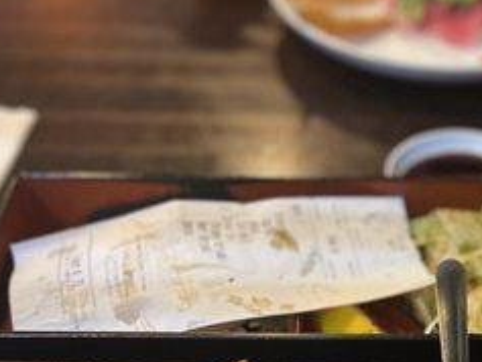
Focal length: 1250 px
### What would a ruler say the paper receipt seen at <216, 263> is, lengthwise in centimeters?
17.5 centimetres

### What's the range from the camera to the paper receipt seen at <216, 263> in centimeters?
54.2 centimetres

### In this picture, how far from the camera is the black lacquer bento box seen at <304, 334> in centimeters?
50.0 centimetres

